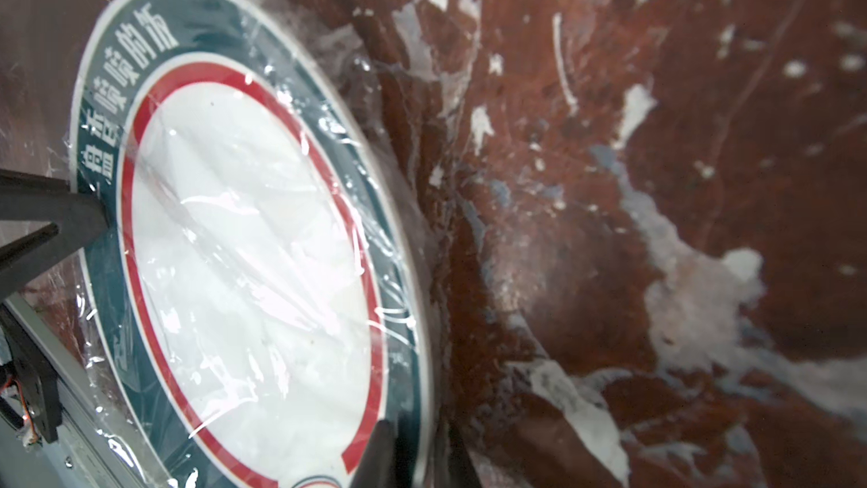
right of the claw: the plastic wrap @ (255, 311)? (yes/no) no
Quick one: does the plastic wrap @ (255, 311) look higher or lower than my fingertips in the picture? higher
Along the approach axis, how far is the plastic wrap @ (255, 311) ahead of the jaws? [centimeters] 3.9
